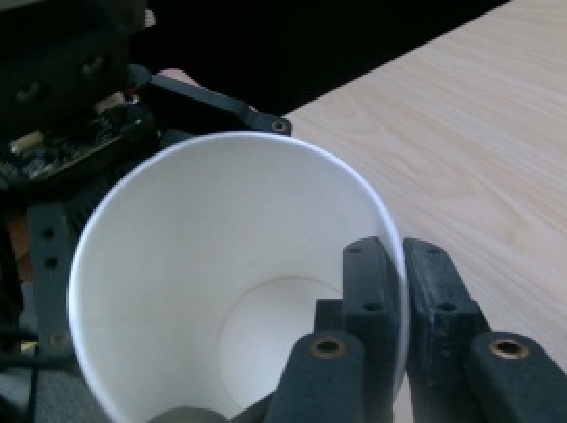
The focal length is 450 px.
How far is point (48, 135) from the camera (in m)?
0.138
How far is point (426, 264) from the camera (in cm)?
9.0
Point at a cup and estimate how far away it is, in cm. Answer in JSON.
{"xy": [217, 233], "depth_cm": 10.4}
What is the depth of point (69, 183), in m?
0.139
